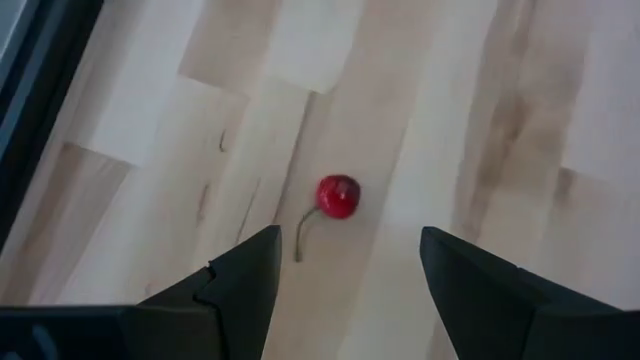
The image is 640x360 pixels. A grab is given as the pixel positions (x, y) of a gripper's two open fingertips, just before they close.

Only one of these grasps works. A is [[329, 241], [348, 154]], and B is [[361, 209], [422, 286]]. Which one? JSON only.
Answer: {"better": "A", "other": "misses"}

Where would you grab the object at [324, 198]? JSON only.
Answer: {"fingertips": [[312, 163], [362, 230]]}

